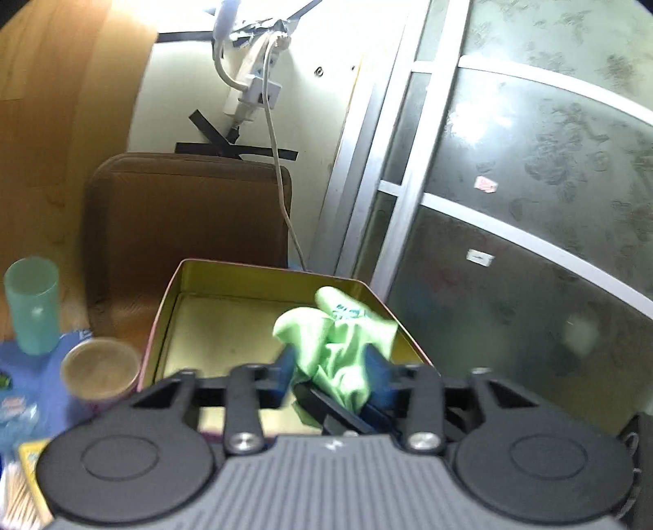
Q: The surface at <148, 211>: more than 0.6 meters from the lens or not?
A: No
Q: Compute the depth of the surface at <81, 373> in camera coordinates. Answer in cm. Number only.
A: 19.3
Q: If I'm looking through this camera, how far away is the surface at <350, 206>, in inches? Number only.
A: 25.3
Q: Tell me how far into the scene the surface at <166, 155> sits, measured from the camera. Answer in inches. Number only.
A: 14.1
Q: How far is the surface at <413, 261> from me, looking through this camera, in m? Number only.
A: 0.538
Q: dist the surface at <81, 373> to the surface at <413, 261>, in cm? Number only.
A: 52.1
